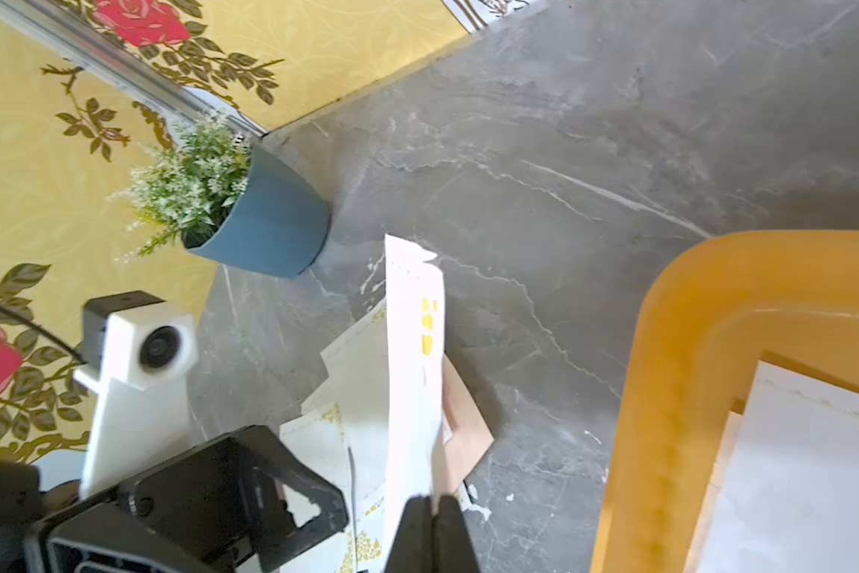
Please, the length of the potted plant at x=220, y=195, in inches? About 7.9 in.
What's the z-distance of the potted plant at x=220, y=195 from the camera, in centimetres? About 50.6 cm.
